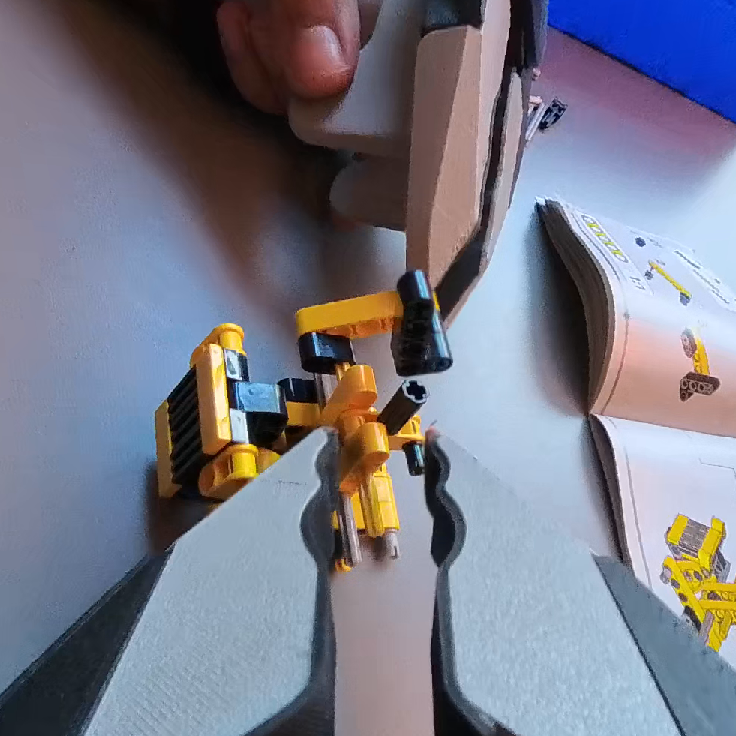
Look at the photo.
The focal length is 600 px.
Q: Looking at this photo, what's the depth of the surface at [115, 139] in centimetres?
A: Around 22.7 cm
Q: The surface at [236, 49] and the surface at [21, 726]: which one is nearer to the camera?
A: The surface at [21, 726]
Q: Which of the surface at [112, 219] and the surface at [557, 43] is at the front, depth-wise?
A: The surface at [112, 219]
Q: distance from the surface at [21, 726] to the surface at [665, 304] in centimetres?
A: Around 25.4 cm
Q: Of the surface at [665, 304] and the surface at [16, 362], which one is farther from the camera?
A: The surface at [665, 304]
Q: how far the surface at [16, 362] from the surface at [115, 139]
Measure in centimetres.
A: Around 9.5 cm
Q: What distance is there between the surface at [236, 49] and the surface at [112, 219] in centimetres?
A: Around 7.5 cm
